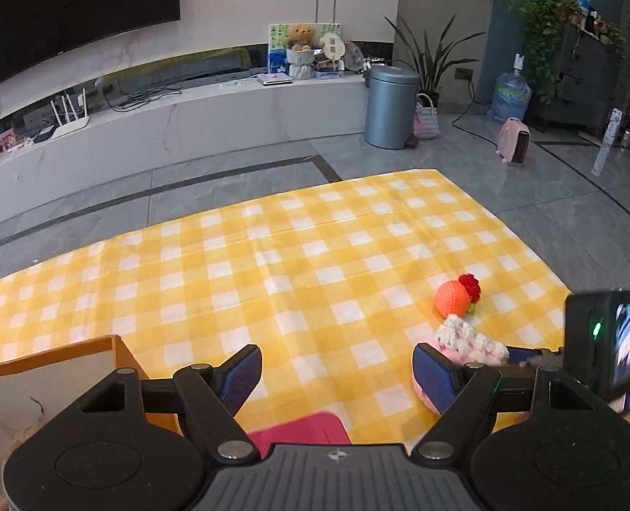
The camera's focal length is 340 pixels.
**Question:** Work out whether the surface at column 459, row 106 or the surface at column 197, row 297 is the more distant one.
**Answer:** The surface at column 459, row 106.

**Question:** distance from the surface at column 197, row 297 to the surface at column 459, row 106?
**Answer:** About 2.31m.

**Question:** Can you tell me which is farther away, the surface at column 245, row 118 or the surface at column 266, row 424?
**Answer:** The surface at column 245, row 118.

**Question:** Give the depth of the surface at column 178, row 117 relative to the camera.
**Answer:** About 1.33m.

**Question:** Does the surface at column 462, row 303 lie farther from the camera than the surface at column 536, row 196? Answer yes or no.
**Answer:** No.

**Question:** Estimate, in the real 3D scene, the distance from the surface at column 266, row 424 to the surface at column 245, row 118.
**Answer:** About 1.44m.

